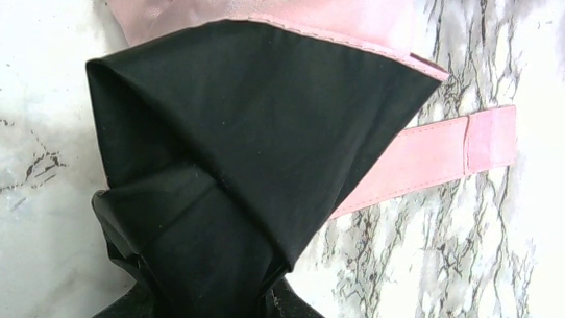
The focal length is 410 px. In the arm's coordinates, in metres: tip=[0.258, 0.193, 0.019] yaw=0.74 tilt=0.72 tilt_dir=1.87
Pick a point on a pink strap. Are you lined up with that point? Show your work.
Pink strap: pixel (450, 150)
Spot straight below the gripper: (205, 257)
Gap right in the image ≈ 0.125 m
Gap up in the image ≈ 0.038 m
Image right, in the arm's axes = (cos(yaw), sin(yaw)) = (cos(0.74), sin(0.74)) = (0.738, 0.674)
Image up, in the arm's axes = (-sin(yaw), cos(yaw)) = (-0.674, 0.738)
Move = gap right * image right + gap up * image up = 0.125 * (0.738, 0.674) + 0.038 * (-0.674, 0.738) = (0.067, 0.112) m
Goal = tip + move = (0.258, 0.193) + (0.067, 0.112) = (0.325, 0.305) m
Length of the move = sqrt(0.067^2 + 0.112^2) = 0.131 m
Lined up (within 0.02 m)? 0.131 >= 0.02, so no
